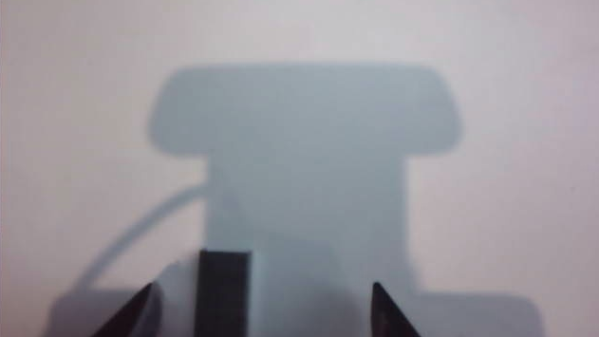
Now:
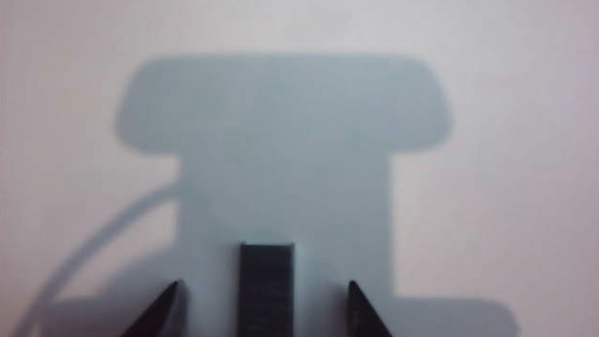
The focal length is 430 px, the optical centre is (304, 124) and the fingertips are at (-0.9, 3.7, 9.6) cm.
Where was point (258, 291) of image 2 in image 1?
[216, 295]
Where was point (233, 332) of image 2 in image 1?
[192, 334]
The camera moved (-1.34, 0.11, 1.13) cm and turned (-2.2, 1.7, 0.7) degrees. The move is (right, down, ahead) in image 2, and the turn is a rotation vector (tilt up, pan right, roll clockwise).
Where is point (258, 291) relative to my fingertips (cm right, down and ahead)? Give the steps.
Same point in image 1: (216, 295)
Lens distortion: small
Without the rotation = (216, 295) rotated by (2.2, -1.7, -0.7) degrees = (206, 278)
Disparity in x = 206 − 258 = -52 px
Pixels from centre = 206 − 304 = -98 px
Depth = (focal length × move right − pixels from centre × move ahead) ÷ disparity = (430 × (-1.34) − (-98) × 1.13) ÷ (-52) = (-576.2 − (-110.74)) ÷ (-52) = -465.46 ÷ (-52) = 9.0 cm
Right of the camera = (x − centre x) × depth ÷ focal length = (258 − 304) × 9.0 ÷ 430 = -1.0 cm
Down from the camera = (y − centre y) × depth ÷ focal length = (291 − 124) × 9.0 ÷ 430 = 3.5 cm
Offset = (right, down, depth) − fingertips = (-1.0, 3.5, 9.0) − (-0.9, 3.7, 9.6) = (-0.1, -0.2, -0.6) cm
Between the fingers? yes
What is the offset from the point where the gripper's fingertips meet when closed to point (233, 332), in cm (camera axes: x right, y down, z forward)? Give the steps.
Same point in image 1: (192, 334)
Lens distortion: small
Without the rotation = (192, 334) rotated by (2.2, -1.7, -0.7) degrees = (183, 317)
Disparity in x = 183 − 233 = -50 px
Pixels from centre = 183 − 304 = -121 px
Depth = (focal length × move right − pixels from centre × move ahead) ÷ disparity = (430 × (-1.34) − (-121) × 1.13) ÷ (-50) = (-576.2 − (-136.73)) ÷ (-50) = -439.47 ÷ (-50) = 8.8 cm
Right of the camera = (x − centre x) × depth ÷ focal length = (233 − 304) × 8.8 ÷ 430 = -1.5 cm
Down from the camera = (y − centre y) × depth ÷ focal length = (332 − 124) × 8.8 ÷ 430 = 4.3 cm
Offset = (right, down, depth) − fingertips = (-1.5, 4.3, 8.8) − (-0.9, 3.7, 9.6) = (-0.6, 0.6, -0.8) cm
Between the fingers? yes
